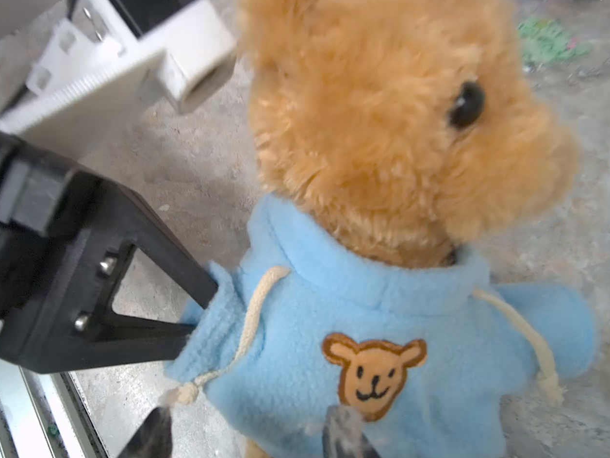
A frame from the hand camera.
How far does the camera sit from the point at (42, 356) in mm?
95
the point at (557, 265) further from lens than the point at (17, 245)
yes
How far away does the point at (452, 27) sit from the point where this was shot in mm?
117
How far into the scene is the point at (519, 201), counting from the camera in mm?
122
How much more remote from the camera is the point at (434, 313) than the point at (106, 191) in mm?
35
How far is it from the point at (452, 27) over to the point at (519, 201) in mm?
56
